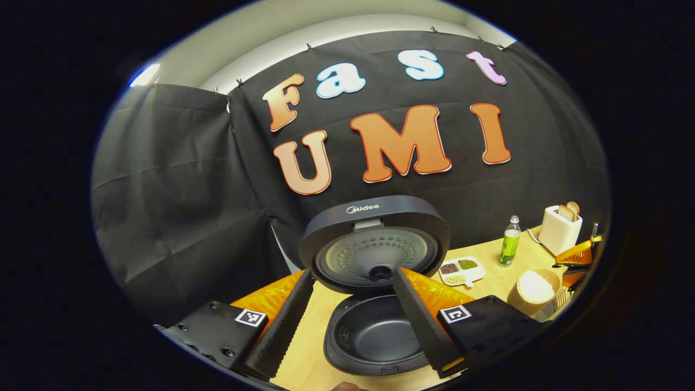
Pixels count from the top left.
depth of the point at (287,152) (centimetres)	84
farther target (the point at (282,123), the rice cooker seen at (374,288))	point at (282,123)
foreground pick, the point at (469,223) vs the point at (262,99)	point at (469,223)
